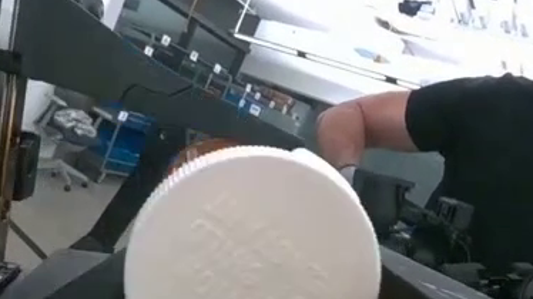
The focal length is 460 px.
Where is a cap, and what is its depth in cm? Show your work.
Pixel: (254, 271)
Edges: (124, 271), (381, 271)
Span in the image = 381 - 124 = 257 px
Actual span: about 5.0 cm
Depth = focal length * actual span / span in the image = 460 * 5.0 / 257 = 8.9 cm
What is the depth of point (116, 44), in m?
0.119
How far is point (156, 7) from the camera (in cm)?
476.8
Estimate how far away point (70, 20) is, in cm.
11.4
